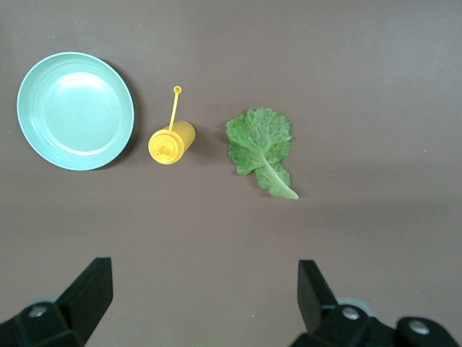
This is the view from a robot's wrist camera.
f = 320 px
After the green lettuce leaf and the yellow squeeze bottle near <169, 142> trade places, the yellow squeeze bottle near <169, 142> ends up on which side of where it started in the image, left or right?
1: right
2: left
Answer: 1: right
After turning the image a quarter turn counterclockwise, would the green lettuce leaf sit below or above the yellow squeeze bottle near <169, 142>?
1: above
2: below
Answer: 1: above
